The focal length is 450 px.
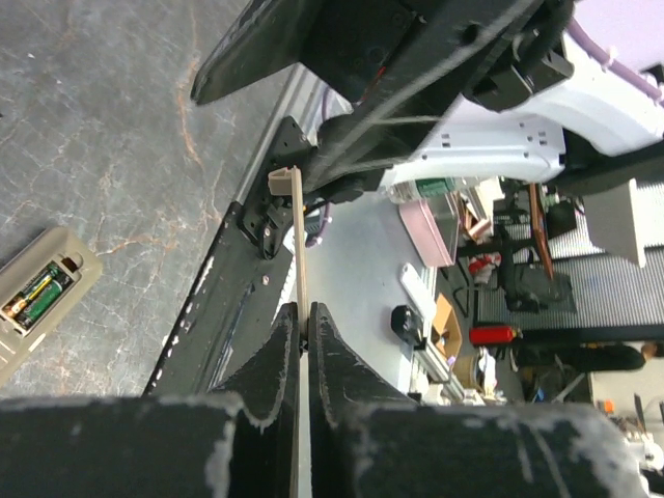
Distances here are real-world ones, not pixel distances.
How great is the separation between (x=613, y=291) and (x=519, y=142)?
3.895 metres

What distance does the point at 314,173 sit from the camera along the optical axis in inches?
6.70

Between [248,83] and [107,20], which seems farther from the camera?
[107,20]

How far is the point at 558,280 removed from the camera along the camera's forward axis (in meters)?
3.592

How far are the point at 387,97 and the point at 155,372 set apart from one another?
316mm

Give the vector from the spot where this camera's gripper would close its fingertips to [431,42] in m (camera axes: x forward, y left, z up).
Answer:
(0.015, -0.045, 0.094)

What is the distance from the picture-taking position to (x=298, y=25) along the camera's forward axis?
7.46 inches

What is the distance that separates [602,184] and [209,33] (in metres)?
0.461

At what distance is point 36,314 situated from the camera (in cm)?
28.0

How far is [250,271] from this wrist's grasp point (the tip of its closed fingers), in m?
0.357

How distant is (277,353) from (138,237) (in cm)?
32.5

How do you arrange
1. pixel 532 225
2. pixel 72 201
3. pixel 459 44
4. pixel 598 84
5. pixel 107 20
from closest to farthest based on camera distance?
pixel 459 44 < pixel 72 201 < pixel 598 84 < pixel 107 20 < pixel 532 225

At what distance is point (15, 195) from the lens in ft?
0.973

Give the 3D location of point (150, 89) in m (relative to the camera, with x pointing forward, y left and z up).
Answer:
(0.414, 0.171, 0.150)

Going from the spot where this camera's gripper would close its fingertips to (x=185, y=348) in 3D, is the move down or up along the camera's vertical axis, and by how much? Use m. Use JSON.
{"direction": "down", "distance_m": 0.072}

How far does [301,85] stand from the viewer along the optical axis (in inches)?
25.78

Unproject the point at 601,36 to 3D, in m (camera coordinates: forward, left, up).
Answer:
(0.712, -0.417, 0.329)

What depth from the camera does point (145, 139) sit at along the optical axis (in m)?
0.400

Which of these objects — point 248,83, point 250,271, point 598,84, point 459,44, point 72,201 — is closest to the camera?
point 459,44

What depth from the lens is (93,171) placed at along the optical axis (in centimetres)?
35.1

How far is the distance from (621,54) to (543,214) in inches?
110.14

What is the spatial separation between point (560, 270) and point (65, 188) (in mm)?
3886

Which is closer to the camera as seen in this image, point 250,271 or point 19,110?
point 19,110

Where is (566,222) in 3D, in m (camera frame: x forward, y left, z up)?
(3.275, -1.673, 0.188)

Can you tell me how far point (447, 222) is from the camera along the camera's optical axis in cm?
100.6

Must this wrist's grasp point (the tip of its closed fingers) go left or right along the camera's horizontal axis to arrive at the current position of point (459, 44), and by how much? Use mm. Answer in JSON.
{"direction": "right", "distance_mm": 55}
